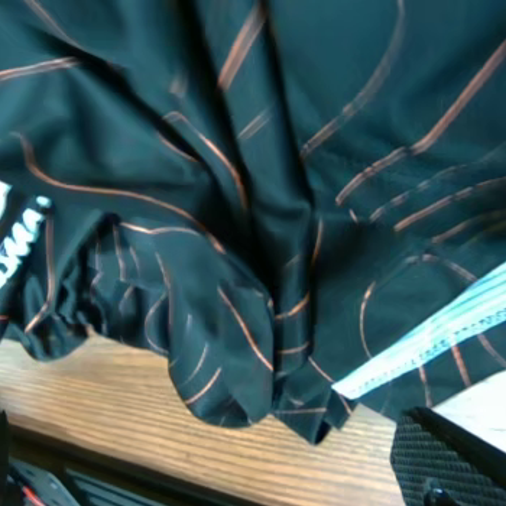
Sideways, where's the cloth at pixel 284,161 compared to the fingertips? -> right 2.1 cm
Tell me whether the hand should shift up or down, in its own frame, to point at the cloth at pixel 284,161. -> up
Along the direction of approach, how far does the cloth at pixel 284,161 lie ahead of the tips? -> 4.5 cm
